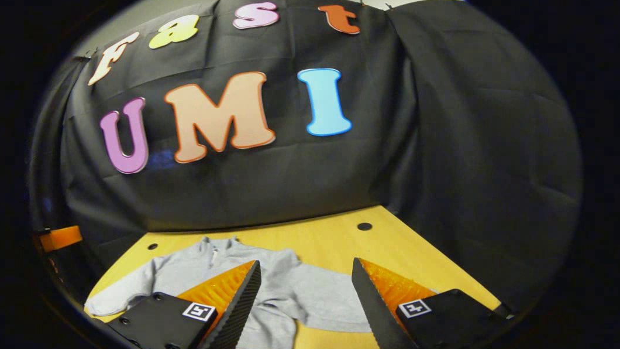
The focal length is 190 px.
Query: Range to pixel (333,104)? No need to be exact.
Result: 71 cm
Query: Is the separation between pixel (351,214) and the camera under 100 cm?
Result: yes
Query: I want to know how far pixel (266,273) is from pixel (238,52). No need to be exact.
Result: 87 cm
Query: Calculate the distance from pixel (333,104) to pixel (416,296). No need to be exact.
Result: 75 cm
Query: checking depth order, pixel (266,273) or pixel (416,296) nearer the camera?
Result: pixel (416,296)
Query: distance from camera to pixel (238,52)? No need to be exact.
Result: 57 cm
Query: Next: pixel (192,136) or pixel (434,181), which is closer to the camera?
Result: pixel (192,136)
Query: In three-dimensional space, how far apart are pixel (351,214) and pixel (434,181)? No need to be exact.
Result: 49 cm
